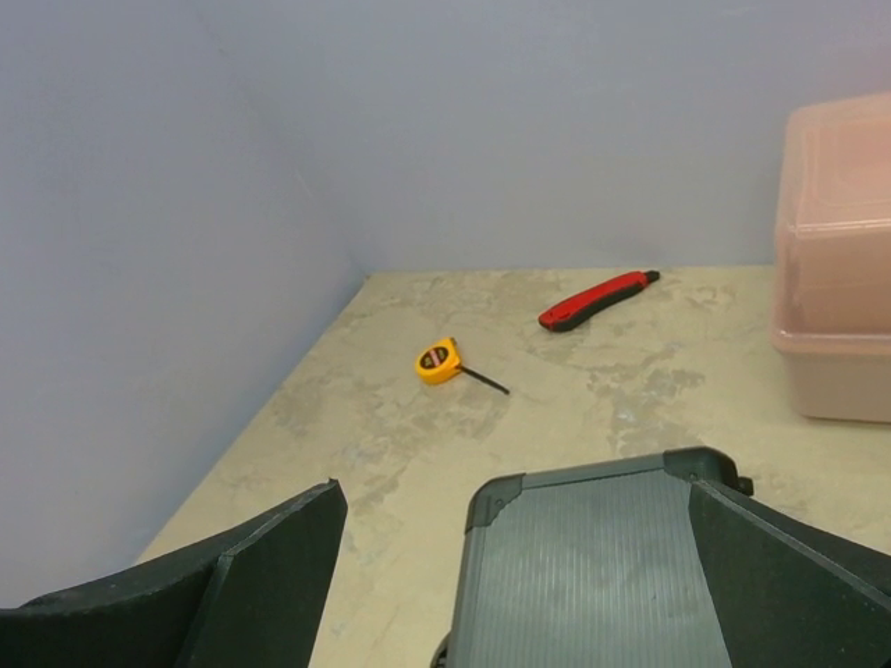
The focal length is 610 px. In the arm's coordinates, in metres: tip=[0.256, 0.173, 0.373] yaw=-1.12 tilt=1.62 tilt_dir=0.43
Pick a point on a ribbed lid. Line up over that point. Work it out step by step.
Ribbed lid: pixel (593, 571)
Where the gripper would land: below the picture
Offset right in the picture ≈ -0.041 m
Offset up in the picture ≈ 0.126 m
Picture right, in the arm's axes = (cos(yaw), sin(yaw)) = (cos(-1.12), sin(-1.12)) = (0.436, -0.900)
Picture up, in the arm's axes = (-sin(yaw), cos(yaw)) = (0.900, 0.436)
Move = offset right * picture right + offset up * picture up = -0.041 * (0.436, -0.900) + 0.126 * (0.900, 0.436) = (0.096, 0.092) m
Target = tip + move = (0.256, 0.173) + (0.096, 0.092) = (0.352, 0.265) m
Length of the move = sqrt(0.096^2 + 0.092^2) = 0.133 m
Lined up before moving (within 0.02 m)? 0.133 >= 0.02, so no
